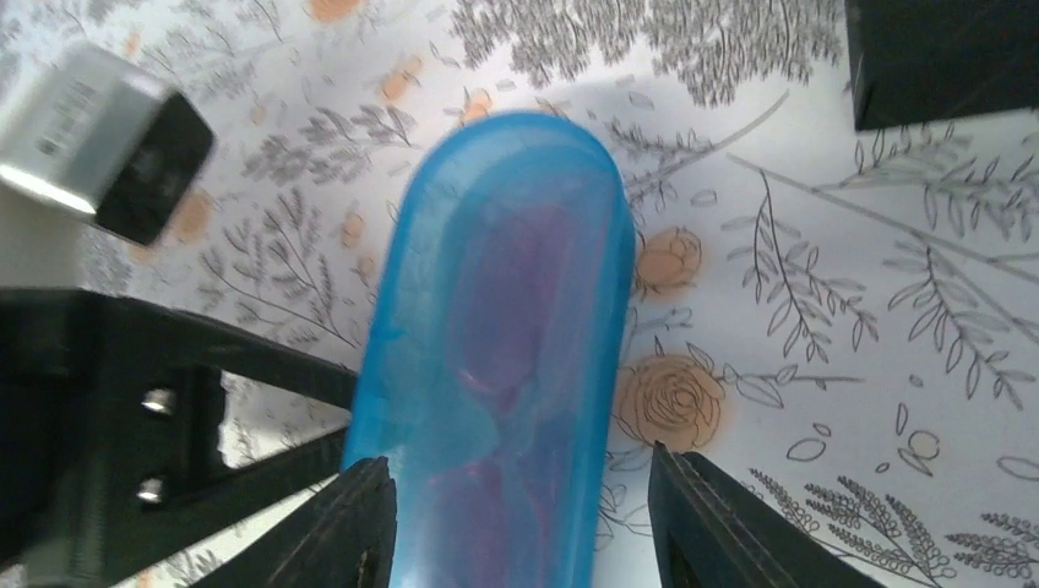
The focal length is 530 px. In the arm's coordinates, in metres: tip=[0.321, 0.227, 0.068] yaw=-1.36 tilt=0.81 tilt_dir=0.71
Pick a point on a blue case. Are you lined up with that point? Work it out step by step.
Blue case: pixel (485, 388)
Going straight down, the gripper lands at: (588, 475)
Error right in the picture ≈ -0.022 m
Error up in the picture ≈ 0.019 m
Picture right, in the arm's axes = (cos(yaw), sin(yaw)) = (cos(-1.36), sin(-1.36)) = (0.209, -0.978)
Picture up, in the arm's axes = (-sin(yaw), cos(yaw)) = (0.978, 0.209)
Move = error right × picture right + error up × picture up = -0.022 × (0.209, -0.978) + 0.019 × (0.978, 0.209) = (0.014, 0.025) m
Goal = tip + move = (0.321, 0.227) + (0.014, 0.025) = (0.335, 0.252) m
Length of the move = √(0.014² + 0.025²) = 0.029 m
Lined up (within 0.02 m)? 0.029 ≥ 0.02, so no
